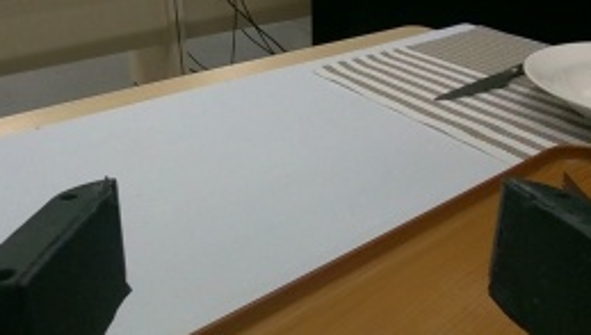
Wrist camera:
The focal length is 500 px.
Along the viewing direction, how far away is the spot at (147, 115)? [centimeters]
46.9 centimeters.
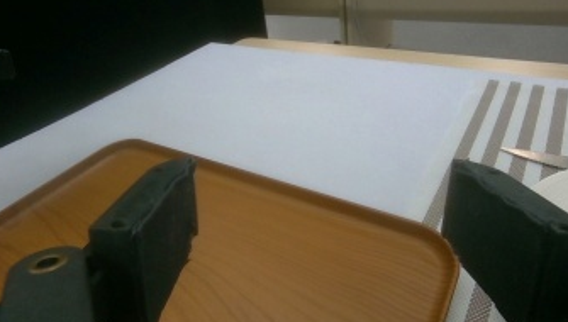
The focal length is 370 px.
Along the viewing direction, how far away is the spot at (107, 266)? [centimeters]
6.6 centimeters.
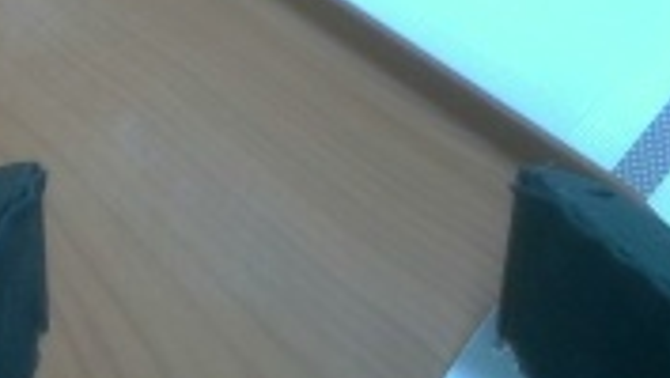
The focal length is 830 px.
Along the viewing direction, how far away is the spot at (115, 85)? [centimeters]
22.2 centimeters.
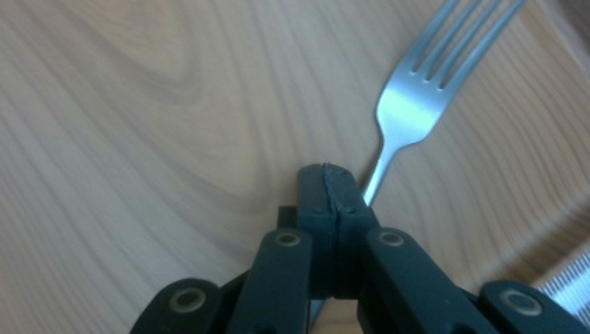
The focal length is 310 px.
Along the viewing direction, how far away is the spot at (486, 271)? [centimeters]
11.7 centimeters.
